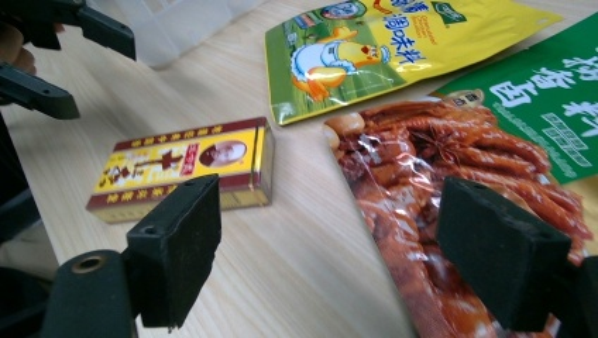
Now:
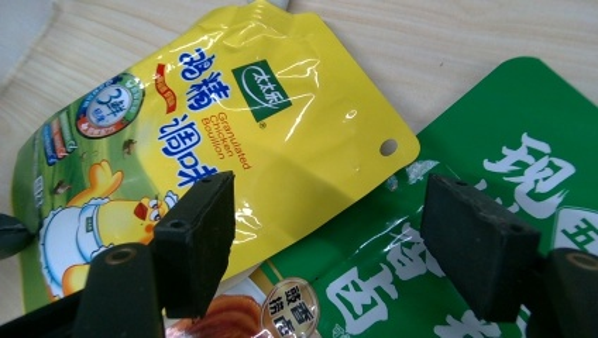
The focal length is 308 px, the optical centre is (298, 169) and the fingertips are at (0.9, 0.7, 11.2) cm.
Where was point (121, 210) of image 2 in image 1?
[354, 47]
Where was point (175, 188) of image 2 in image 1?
[387, 44]
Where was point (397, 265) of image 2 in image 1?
[537, 82]
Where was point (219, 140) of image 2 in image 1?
[419, 28]
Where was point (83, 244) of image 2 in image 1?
[325, 58]
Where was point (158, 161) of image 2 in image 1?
[381, 30]
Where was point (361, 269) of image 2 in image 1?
[513, 82]
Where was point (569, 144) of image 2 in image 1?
out of view
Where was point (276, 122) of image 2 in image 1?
[456, 27]
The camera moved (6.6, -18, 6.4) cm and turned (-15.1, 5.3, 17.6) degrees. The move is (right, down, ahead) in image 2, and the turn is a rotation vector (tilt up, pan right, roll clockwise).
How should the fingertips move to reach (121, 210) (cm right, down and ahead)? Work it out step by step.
In image 1: (354, 47)
Lens distortion: small
Corrected for the turn = (354, 47) rotated by (15.1, -5.3, -17.6) degrees = (273, -67)
Shift in y = -67 - 210 = -277 px
Pixels from centre = -67 - 169 = -236 px
Depth = (focal length * move down - pixels from centre * move ahead) / shift = (308 * (-18) - (-236) * 6.4) / (-277) = (-5544 - (-1510.4)) / (-277) = -4033.6 / (-277) = 14.6 cm
Right of the camera = (x - centre x) * depth / focal length = (121 - 298) * 14.6 / 308 = -8.4 cm
Down from the camera = (y - centre y) * depth / focal length = (210 - 169) * 14.6 / 308 = 1.9 cm
Offset = (right, down, depth) - fingertips = (-8.4, 1.9, 14.6) - (0.9, 0.7, 11.2) = (-9.3, 1.2, 3.4) cm
Would closing now pinch that exact spot? no
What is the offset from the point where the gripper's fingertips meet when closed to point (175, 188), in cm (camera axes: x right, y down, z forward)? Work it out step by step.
In image 1: (387, 44)
Lens distortion: small
Corrected for the turn = (387, 44) rotated by (15.1, -5.3, -17.6) degrees = (308, -82)
Shift in y = -82 - 188 = -270 px
Pixels from centre = -82 - 169 = -251 px
Depth = (focal length * move down - pixels from centre * move ahead) / shift = (308 * (-18) - (-251) * 6.4) / (-270) = (-5544 - (-1606.4)) / (-270) = -3937.6 / (-270) = 14.6 cm
Right of the camera = (x - centre x) * depth / focal length = (175 - 298) * 14.6 / 308 = -5.8 cm
Down from the camera = (y - centre y) * depth / focal length = (188 - 169) * 14.6 / 308 = 0.9 cm
Offset = (right, down, depth) - fingertips = (-5.8, 0.9, 14.6) - (0.9, 0.7, 11.2) = (-6.7, 0.2, 3.4) cm
Would closing now pinch that exact spot? no
